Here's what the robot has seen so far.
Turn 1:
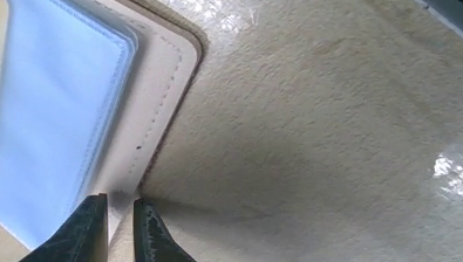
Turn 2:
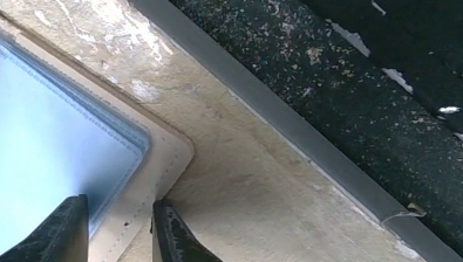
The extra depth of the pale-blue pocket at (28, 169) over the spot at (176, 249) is 48 mm.
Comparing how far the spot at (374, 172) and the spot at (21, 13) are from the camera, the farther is the spot at (374, 172).
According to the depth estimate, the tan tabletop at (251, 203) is 143 mm from the camera.
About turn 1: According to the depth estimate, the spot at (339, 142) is 118 mm from the camera.
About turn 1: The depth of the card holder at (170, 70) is 121 mm.
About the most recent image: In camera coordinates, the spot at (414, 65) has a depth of 112 mm.
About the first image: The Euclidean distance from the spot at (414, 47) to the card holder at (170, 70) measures 53 mm.
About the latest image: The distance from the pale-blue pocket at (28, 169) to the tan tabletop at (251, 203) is 68 mm.
